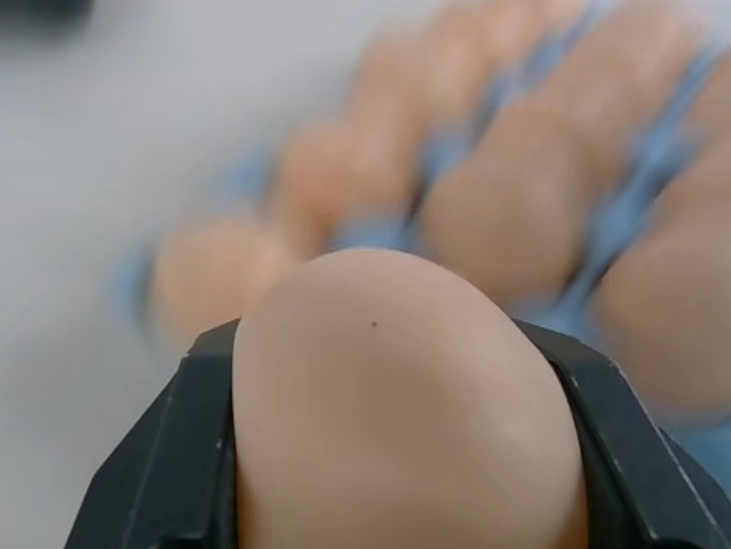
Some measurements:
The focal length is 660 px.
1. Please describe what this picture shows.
A gripper with black jaws holds a brown egg in front of a blurred blue tray filled with more eggs on a pale surface.
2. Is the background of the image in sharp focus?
No, the background is blurred.
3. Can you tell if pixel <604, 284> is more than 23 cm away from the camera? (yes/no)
no
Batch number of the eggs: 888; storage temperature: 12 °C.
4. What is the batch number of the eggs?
The batch number of the eggs is 888.
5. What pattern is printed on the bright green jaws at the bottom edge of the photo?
The jaws are black, not green.
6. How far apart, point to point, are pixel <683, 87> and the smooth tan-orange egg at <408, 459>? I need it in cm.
roughly 21.4 cm
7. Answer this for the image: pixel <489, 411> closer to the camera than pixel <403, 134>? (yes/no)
yes
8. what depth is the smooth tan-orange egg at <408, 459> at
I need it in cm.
roughly 6.0 cm
